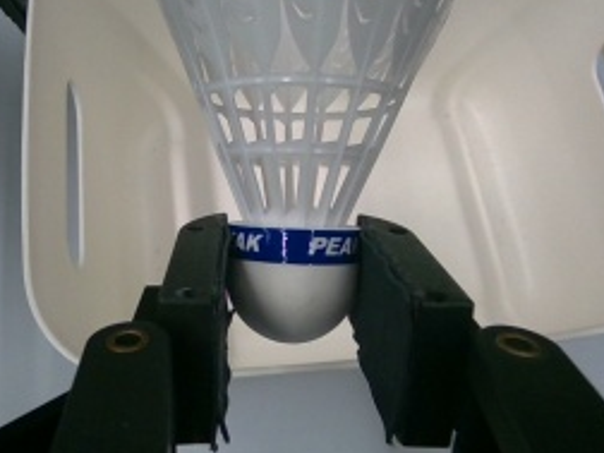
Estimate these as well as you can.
1. How much is the distance from the white plastic shuttlecock at pixel column 296, row 147 to the spot at pixel column 578, row 65 in cm?
25.2 cm
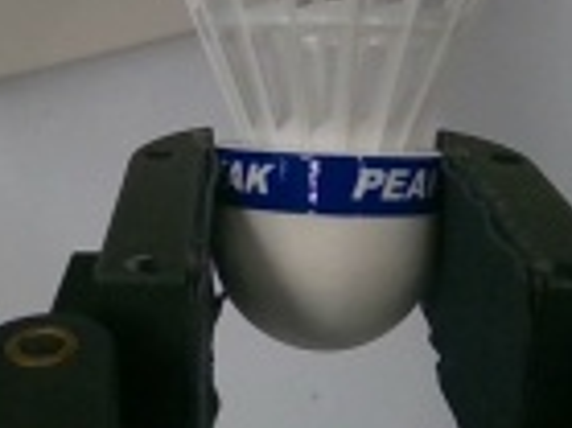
2. How much is the distance from the spot at pixel column 240, row 327 to the white plastic shuttlecock at pixel column 331, row 14 in cm?
19.8 cm
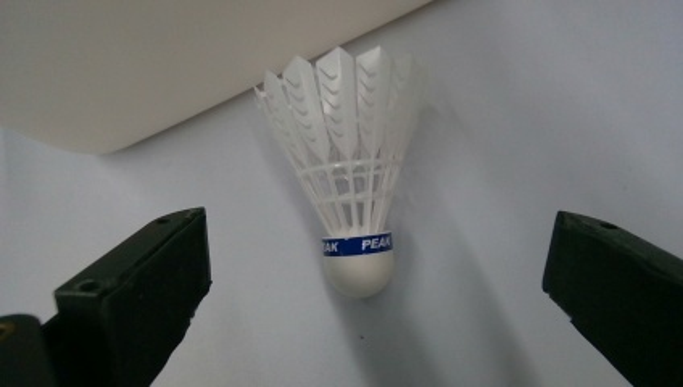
3. How much is the distance from the spot at pixel column 661, row 363 to the spot at pixel column 91, row 178 in cm?
22.4 cm
